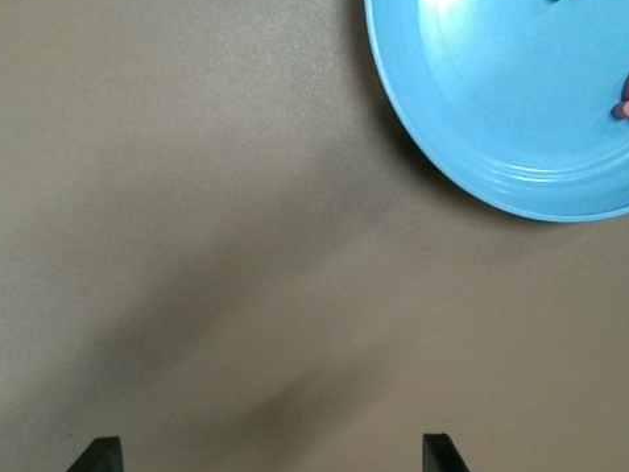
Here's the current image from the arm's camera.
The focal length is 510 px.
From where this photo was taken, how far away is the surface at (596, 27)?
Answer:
23.7 centimetres
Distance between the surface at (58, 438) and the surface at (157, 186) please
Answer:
13.5 centimetres
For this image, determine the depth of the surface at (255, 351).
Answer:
24.9 centimetres
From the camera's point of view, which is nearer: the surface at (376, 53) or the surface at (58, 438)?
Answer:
the surface at (376, 53)
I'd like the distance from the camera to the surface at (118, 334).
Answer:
23.9 centimetres
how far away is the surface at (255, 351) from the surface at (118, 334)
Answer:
6.6 centimetres
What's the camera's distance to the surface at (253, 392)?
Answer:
25.3 centimetres
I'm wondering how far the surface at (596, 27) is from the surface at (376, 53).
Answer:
11.2 centimetres
